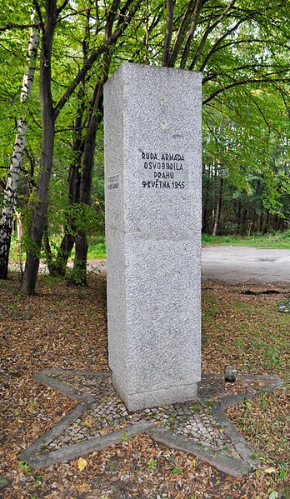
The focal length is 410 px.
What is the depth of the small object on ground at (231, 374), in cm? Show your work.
Endpoints: (230, 365), (230, 383)
Physical span ≈ 17.6 cm
Apparent span = 383 − 365 = 18 px
Depth = focal length × physical span / apparent span = 410 × 17.6 / 18 = 400.9 cm
